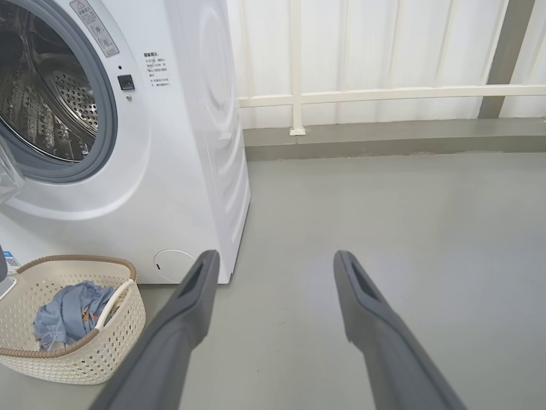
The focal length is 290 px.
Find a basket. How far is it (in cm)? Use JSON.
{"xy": [55, 360], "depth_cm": 43.1}
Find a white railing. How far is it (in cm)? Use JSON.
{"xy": [420, 92], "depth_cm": 113.7}
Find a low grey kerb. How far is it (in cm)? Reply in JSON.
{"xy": [420, 138], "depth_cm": 118.1}
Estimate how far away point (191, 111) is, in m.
0.45
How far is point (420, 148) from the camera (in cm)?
119.7
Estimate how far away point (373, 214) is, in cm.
87.6
